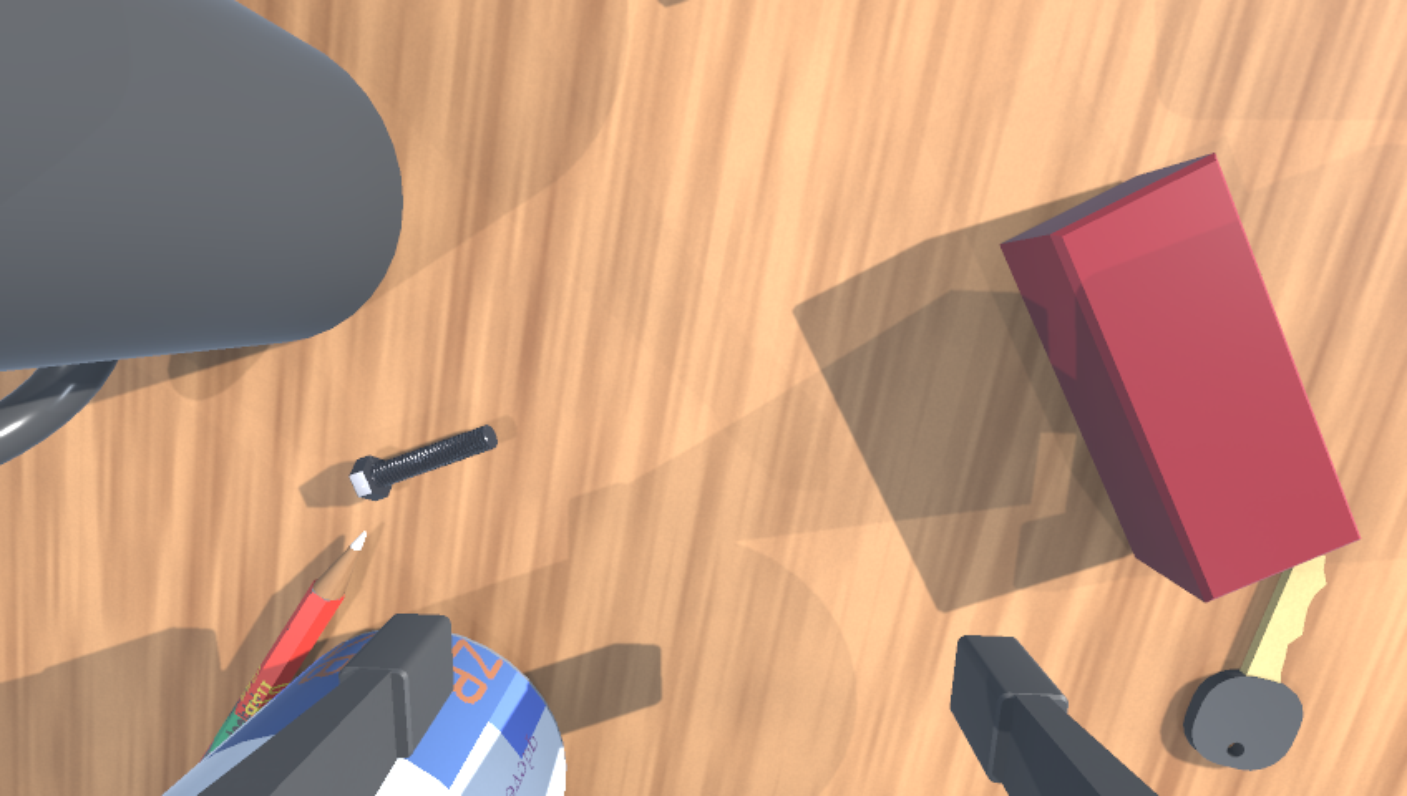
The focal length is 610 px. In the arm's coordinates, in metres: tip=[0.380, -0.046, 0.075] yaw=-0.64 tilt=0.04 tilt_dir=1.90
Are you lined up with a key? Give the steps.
Key: at (1256, 687)
Going straight down, the gripper lands at: (709, 574)
Offset right in the image ≈ 0.129 m
Offset up in the image ≈ -0.020 m
Image right, in the arm's axes = (cos(yaw), sin(yaw)) = (cos(-0.64), sin(-0.64)) = (0.802, -0.597)
Image up, in the arm's axes = (-sin(yaw), cos(yaw)) = (0.597, 0.802)
Move = offset right * image right + offset up * image up = 0.129 * (0.802, -0.597) + (-0.020) * (0.597, 0.802) = (0.092, -0.093) m
Target = tip + move = (0.380, -0.046) + (0.092, -0.093) = (0.472, -0.139) m
Distance to move = sqrt(0.092^2 + (-0.093)^2) = 0.131 m
Lined up (within 0.02 m)? 0.131 >= 0.02, so no
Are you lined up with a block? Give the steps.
Block: at (1183, 380)
Going straight down, the gripper lands at: (709, 574)
Offset right in the image ≈ 0.087 m
Offset up in the image ≈ 0.054 m
Image right, in the arm's axes = (cos(yaw), sin(yaw)) = (cos(-0.64), sin(-0.64)) = (0.802, -0.597)
Image up, in the arm's axes = (-sin(yaw), cos(yaw)) = (0.597, 0.802)
Move = offset right * image right + offset up * image up = 0.087 * (0.802, -0.597) + 0.054 * (0.597, 0.802) = (0.102, -0.009) m
Target = tip + move = (0.380, -0.046) + (0.102, -0.009) = (0.482, -0.055) m
Distance to move = sqrt(0.102^2 + (-0.009)^2) = 0.102 m
Lined up (within 0.02 m)? 0.102 >= 0.02, so no
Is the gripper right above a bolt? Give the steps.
Bolt: at (384, 473)
Going straight down, the gripper lands at: (709, 574)
Offset right in the image ≈ -0.077 m
Offset up in the image ≈ 0.024 m
Image right, in the arm's axes = (cos(yaw), sin(yaw)) = (cos(-0.64), sin(-0.64)) = (0.802, -0.597)
Image up, in the arm's axes = (-sin(yaw), cos(yaw)) = (0.597, 0.802)
Move = offset right * image right + offset up * image up = -0.077 * (0.802, -0.597) + 0.024 * (0.597, 0.802) = (-0.047, 0.065) m
Target = tip + move = (0.380, -0.046) + (-0.047, 0.065) = (0.333, 0.019) m
Distance to move = sqrt((-0.047)^2 + 0.065^2) = 0.080 m
Lined up (within 0.02 m)? 0.080 >= 0.02, so no
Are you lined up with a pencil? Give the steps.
Pencil: at (292, 642)
Going straight down, the gripper lands at: (709, 574)
Offset right in the image ≈ -0.101 m
Offset up in the image ≈ -0.019 m
Image right, in the arm's axes = (cos(yaw), sin(yaw)) = (cos(-0.64), sin(-0.64)) = (0.802, -0.597)
Image up, in the arm's axes = (-sin(yaw), cos(yaw)) = (0.597, 0.802)
Move = offset right * image right + offset up * image up = -0.101 * (0.802, -0.597) + (-0.019) * (0.597, 0.802) = (-0.092, 0.045) m
Target = tip + move = (0.380, -0.046) + (-0.092, 0.045) = (0.288, -0.001) m
Distance to move = sqrt((-0.092)^2 + 0.045^2) = 0.102 m
Lined up (within 0.02 m)? 0.102 >= 0.02, so no
